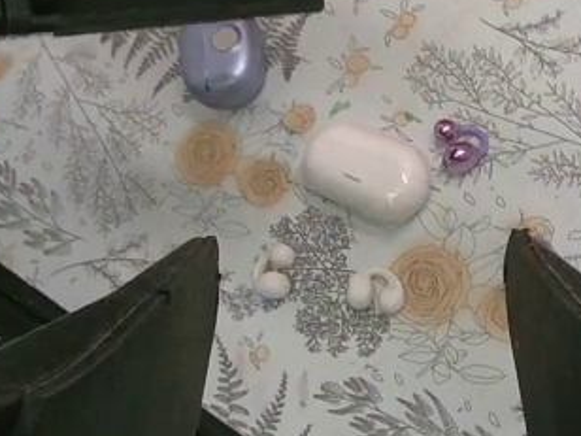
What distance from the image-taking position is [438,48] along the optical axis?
0.388 meters

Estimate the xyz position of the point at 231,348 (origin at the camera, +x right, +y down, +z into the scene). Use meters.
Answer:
(-0.029, 0.066, 0.391)

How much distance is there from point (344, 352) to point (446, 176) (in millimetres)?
101

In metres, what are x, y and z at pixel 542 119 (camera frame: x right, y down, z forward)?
(0.126, -0.049, 0.358)

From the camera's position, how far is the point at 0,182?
474 millimetres

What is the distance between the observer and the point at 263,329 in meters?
0.387

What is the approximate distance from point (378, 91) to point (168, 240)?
0.141m

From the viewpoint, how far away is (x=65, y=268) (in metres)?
0.440

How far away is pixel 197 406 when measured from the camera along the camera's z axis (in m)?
0.138

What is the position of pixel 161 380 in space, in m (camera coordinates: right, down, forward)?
(-0.019, 0.024, 0.113)

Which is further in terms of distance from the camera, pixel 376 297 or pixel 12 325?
pixel 12 325

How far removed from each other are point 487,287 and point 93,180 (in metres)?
0.238

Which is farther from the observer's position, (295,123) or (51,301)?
(51,301)

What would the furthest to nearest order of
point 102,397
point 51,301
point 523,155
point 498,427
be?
point 51,301, point 523,155, point 498,427, point 102,397

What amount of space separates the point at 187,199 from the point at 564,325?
1.096 feet

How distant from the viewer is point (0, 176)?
47.5 cm

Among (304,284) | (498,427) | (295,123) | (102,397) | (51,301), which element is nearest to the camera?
(102,397)

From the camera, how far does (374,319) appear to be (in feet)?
1.201

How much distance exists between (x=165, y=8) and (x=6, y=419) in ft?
0.454

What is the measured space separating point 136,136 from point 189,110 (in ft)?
0.118

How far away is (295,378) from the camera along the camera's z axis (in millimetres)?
374

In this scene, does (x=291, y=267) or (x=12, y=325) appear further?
(x=12, y=325)

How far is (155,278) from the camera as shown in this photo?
0.123 metres
